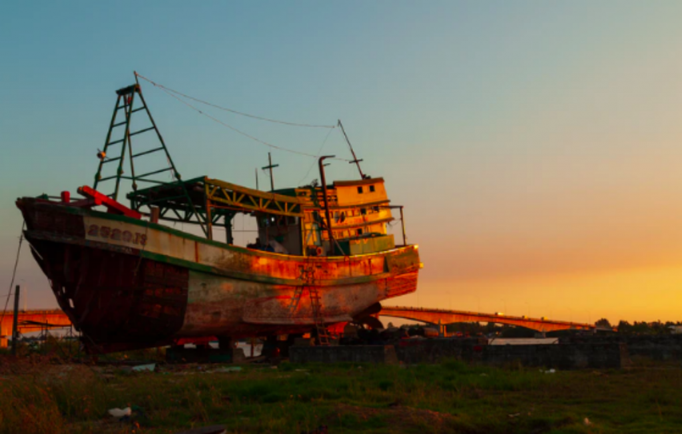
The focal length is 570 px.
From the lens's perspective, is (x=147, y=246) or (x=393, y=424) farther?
(x=147, y=246)

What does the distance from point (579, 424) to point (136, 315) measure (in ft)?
50.9

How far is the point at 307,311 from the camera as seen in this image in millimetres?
25328

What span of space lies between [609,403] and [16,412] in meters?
8.95

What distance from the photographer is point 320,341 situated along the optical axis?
78.8 ft

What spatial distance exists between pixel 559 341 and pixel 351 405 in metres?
15.6

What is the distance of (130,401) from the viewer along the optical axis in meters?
10.2

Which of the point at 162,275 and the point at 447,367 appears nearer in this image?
the point at 447,367

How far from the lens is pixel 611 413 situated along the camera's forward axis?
8250 millimetres

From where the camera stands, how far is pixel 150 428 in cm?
834

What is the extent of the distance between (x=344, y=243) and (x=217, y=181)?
8.57 metres

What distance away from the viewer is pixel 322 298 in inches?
1027

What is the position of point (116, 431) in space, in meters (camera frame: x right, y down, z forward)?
(-3.10, 2.95, 7.89)

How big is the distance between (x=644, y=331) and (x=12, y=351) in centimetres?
3827

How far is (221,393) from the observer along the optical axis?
1080cm

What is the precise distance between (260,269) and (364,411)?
47.6 ft

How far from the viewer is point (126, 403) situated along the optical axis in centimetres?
1003

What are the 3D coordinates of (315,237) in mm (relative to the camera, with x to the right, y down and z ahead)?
(-1238, 1013, 27609)

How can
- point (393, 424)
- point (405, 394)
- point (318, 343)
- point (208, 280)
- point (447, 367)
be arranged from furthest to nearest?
1. point (318, 343)
2. point (208, 280)
3. point (447, 367)
4. point (405, 394)
5. point (393, 424)

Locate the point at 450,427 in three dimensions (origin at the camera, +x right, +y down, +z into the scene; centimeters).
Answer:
(144, 278, 754)

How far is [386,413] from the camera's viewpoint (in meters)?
8.45

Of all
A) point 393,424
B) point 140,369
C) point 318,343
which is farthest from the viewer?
point 318,343

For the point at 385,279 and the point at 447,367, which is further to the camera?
the point at 385,279
